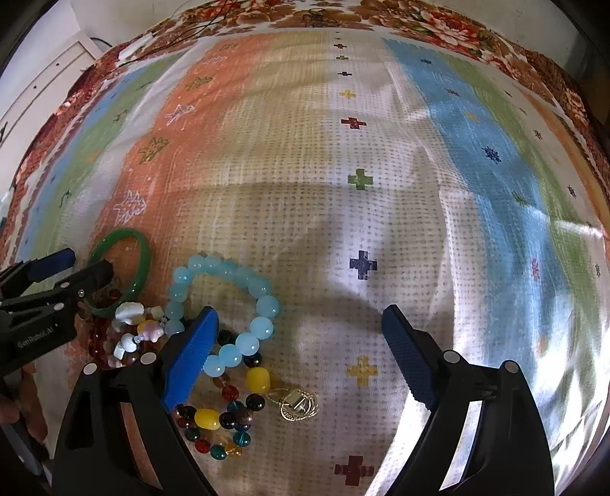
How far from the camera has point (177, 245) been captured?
0.138 meters

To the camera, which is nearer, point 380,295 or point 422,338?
point 422,338

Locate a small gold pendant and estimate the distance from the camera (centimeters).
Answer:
[299, 406], 9.6 centimeters

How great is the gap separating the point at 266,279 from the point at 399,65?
31.9cm

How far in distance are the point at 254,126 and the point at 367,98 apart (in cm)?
11.1

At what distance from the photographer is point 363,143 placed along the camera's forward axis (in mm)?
156

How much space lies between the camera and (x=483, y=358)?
9.6cm

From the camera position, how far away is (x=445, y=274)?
0.115m

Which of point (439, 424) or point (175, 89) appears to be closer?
point (439, 424)

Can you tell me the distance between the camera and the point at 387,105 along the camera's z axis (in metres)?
0.180

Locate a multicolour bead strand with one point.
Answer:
(231, 405)

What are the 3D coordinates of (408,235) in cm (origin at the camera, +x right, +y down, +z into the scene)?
(6.0, -0.8, 12.6)

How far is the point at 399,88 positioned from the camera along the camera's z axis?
0.639ft

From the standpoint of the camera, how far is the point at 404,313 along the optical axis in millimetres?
111

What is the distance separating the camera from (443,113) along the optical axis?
0.177 m

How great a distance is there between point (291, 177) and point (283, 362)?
11.0cm

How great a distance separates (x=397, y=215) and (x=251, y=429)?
147 millimetres

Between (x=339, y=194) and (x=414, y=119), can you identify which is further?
(x=414, y=119)

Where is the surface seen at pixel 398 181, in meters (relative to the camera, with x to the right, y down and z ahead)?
(0.062, -0.045, 0.141)
